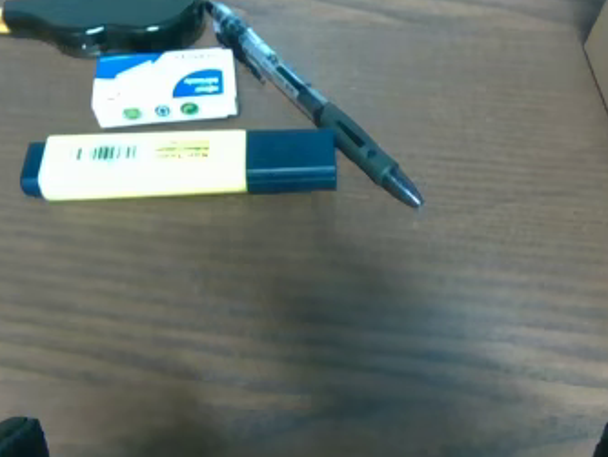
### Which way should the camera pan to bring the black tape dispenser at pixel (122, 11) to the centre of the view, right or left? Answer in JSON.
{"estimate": "left"}

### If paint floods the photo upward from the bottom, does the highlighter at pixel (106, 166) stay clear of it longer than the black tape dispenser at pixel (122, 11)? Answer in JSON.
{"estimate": "no"}

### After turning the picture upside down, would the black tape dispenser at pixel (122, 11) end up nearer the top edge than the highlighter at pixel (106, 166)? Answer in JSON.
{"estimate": "no"}

